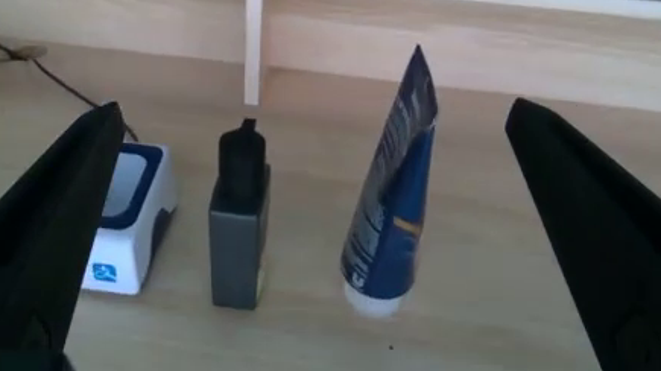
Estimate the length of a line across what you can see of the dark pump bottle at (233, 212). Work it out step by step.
Physical span ≈ 3.6 cm
Endpoints: (208, 211), (266, 215)
Apparent span = √((266 - 208)² + (215 - 211)²) = 58 px
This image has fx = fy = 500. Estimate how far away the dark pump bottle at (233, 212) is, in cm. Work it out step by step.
Depth = focal length · physical span / apparent span = 500 · 3.6 / 58 = 31.0 cm
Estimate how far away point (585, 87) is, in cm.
57.7
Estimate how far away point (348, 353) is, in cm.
31.7
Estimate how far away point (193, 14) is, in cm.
59.6
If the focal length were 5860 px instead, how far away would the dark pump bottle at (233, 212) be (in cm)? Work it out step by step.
Depth = focal length · physical span / apparent span = 5860 · 3.6 / 58 = 363.7 cm
